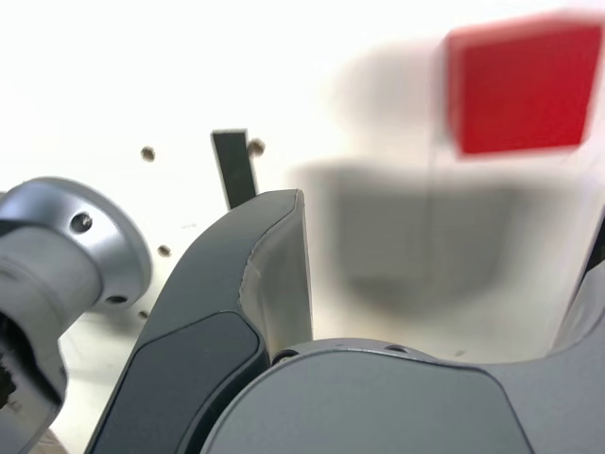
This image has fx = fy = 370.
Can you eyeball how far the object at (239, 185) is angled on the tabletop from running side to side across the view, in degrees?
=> approx. 83°
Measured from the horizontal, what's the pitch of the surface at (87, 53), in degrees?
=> approx. 0°
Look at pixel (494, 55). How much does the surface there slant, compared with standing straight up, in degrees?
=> approx. 88°
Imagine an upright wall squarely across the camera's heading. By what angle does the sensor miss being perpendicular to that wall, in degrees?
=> approx. 33°
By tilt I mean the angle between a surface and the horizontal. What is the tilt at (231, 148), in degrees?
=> approx. 1°
